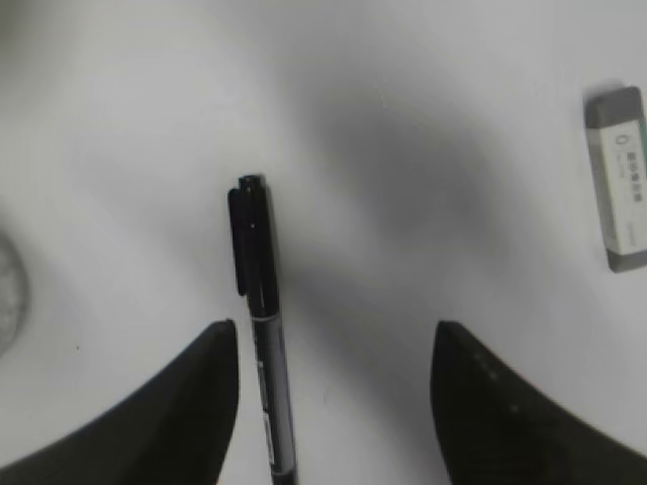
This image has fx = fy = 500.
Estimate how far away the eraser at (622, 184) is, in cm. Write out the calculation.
Real size ≈ 6.5 cm
Edge pixels: (611, 91), (632, 268)
Size in pixels = √((632 − 611)² + (268 − 91)²) = 178 px
Distance = focal length × real size ÷ size in pixels = 500 × 6.5 ÷ 178 = 18.3 cm
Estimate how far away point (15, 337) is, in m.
0.189
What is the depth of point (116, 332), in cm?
19.0
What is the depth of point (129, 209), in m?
0.180
